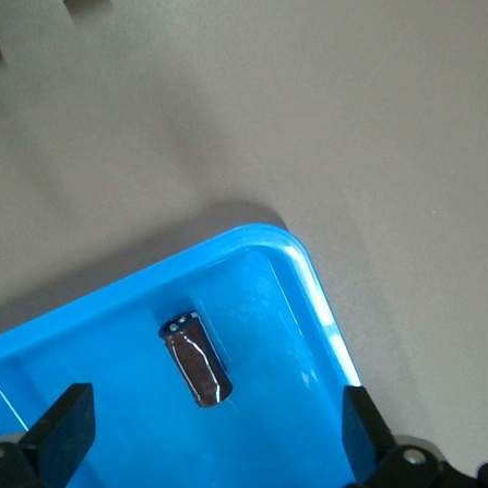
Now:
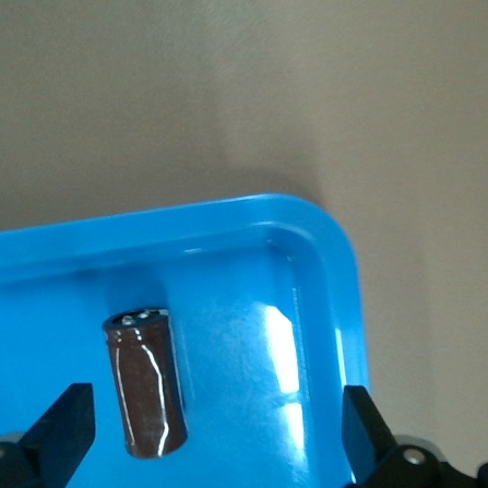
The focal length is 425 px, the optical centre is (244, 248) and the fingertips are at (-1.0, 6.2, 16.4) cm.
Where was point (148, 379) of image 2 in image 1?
[197, 360]
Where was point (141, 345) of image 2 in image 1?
[187, 340]
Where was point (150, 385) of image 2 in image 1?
[200, 363]
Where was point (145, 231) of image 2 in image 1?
[169, 273]
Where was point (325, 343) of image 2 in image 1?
[303, 305]
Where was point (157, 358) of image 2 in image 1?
[199, 345]
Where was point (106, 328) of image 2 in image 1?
[161, 335]
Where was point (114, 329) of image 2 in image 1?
[166, 335]
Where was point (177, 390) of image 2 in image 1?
[217, 360]
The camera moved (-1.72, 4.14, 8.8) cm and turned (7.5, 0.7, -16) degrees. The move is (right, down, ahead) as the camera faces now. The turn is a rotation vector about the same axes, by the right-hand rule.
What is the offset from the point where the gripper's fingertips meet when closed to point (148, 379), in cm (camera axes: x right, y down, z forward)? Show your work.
Same point in image 1: (197, 360)
Lens distortion: small
With the camera's turn undone = (197, 360) rotated by (-7.5, -0.7, 16) degrees = (151, 402)
Parallax in y = 402 - 379 = 23 px
Pixels from centre = 402 - 248 = 154 px
Depth = (focal length · move down - pixels from centre · move ahead) / parallax = (425 · 4.14 - 154 · 8.8) / 23 = (1759.5 - 1355.2) / 23 = 404.3 / 23 = 17.6 cm
Right of the camera = (x - centre x) · depth / focal length = (148 - 244) · 17.6 / 425 = -4.0 cm
Down from the camera = (y - centre y) · depth / focal length = (379 - 248) · 17.6 / 425 = 5.4 cm
Offset = (right, down, depth) - fingertips = (-4.0, 5.4, 17.6) - (-1.0, 6.2, 16.4) = (-3.0, -0.8, 1.2) cm
Between the fingers? maybe
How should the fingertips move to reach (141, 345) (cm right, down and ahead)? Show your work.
Same point in image 1: (187, 340)
Lens distortion: small
With the camera's turn undone = (187, 340) rotated by (-7.5, -0.7, 16) degrees = (148, 379)
Parallax in y = 379 - 345 = 34 px
Pixels from centre = 379 - 248 = 131 px
Depth = (focal length · move down - pixels from centre · move ahead) / parallax = (425 · 4.14 - 131 · 8.8) / 34 = (1759.5 - 1152.8) / 34 = 606.7 / 34 = 17.8 cm
Right of the camera = (x - centre x) · depth / focal length = (141 - 244) · 17.8 / 425 = -4.3 cm
Down from the camera = (y - centre y) · depth / focal length = (345 - 248) · 17.8 / 425 = 4.1 cm
Offset = (right, down, depth) - fingertips = (-4.3, 4.1, 17.8) - (-1.0, 6.2, 16.4) = (-3.3, -2.1, 1.4) cm
Between the fingers? no
